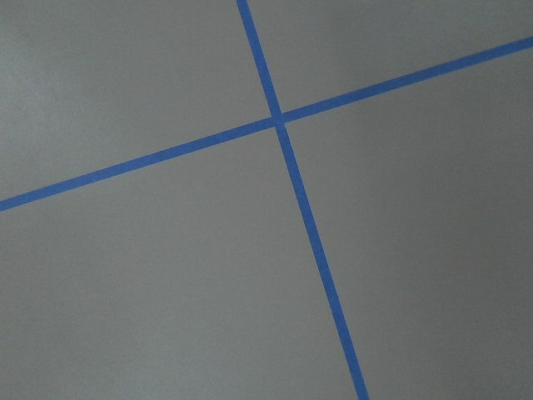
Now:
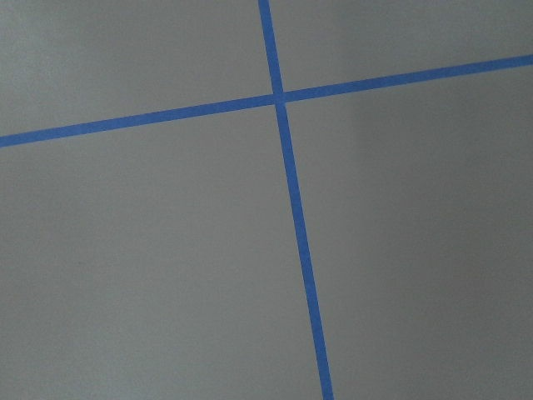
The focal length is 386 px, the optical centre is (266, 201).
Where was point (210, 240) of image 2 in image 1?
[230, 266]
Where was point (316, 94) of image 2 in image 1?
[313, 111]
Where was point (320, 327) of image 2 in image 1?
[348, 338]
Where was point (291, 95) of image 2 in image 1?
[289, 115]
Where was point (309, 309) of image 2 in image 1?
[335, 322]
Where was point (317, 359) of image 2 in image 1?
[350, 370]
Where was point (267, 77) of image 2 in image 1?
[264, 101]
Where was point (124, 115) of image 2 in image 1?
[133, 158]
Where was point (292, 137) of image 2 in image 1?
[296, 156]
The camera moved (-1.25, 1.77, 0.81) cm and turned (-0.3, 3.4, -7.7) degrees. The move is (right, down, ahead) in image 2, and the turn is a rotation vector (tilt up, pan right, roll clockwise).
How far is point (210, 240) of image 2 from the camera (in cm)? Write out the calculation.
In image 1: (230, 266)
Lens distortion: small
Without the rotation = (230, 266) rotated by (0.3, -3.4, 7.7) degrees = (199, 257)
Shift in y = 257 - 240 = 17 px
Pixels from centre = 257 - 201 = 56 px
Depth = (focal length · move down - pixels from centre · move ahead) / shift = (386 · 1.77 - 56 · 0.81) / 17 = (683.22 - 45.36) / 17 = 637.86 / 17 = 37.5 cm
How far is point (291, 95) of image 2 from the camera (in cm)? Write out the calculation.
In image 1: (289, 115)
Lens distortion: small
Without the rotation = (289, 115) rotated by (0.3, -3.4, 7.7) degrees = (278, 115)
Shift in y = 115 - 95 = 20 px
Pixels from centre = 115 - 201 = -86 px
Depth = (focal length · move down - pixels from centre · move ahead) / shift = (386 · 1.77 - (-86) · 0.81) / 20 = (683.22 - (-69.66)) / 20 = 752.88 / 20 = 37.6 cm
